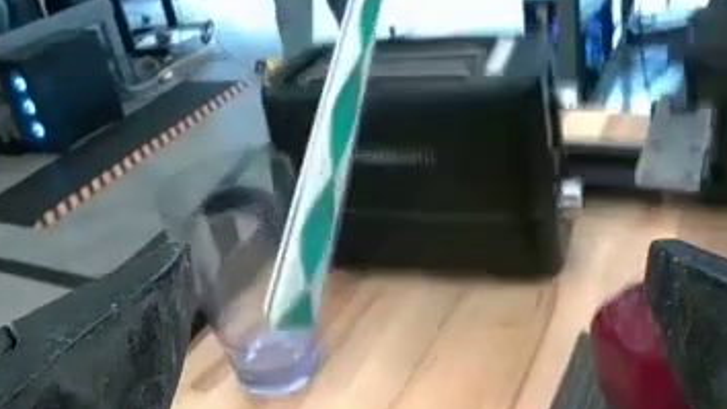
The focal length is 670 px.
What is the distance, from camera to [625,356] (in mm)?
349

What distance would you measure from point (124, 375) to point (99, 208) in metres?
2.724

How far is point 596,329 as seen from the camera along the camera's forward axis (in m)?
0.363

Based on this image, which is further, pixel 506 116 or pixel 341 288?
pixel 341 288

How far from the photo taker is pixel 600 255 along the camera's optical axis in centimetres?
51.9

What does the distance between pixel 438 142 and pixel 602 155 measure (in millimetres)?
223

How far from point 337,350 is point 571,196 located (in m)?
0.213

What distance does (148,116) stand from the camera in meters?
3.409

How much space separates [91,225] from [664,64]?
89.06 inches

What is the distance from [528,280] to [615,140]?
22.9cm

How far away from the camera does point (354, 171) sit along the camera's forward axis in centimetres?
50.6

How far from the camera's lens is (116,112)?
340.2 cm

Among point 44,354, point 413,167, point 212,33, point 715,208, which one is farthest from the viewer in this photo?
point 212,33

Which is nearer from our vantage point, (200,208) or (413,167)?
(200,208)

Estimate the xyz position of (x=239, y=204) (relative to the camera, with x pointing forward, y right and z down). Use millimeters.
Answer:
(412, -77, -1)

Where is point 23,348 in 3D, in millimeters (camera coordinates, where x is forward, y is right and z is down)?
(71, -36, 15)

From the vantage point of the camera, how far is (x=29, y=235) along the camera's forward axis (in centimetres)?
252.5

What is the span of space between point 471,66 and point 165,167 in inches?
99.67

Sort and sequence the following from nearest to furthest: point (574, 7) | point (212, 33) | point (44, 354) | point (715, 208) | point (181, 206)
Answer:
point (44, 354) < point (181, 206) < point (715, 208) < point (574, 7) < point (212, 33)

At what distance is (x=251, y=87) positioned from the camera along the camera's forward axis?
3.535 m

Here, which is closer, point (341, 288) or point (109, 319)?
point (109, 319)

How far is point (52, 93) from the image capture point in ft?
10.189

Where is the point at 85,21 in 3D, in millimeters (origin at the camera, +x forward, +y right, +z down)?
(3420, -1461, -961)
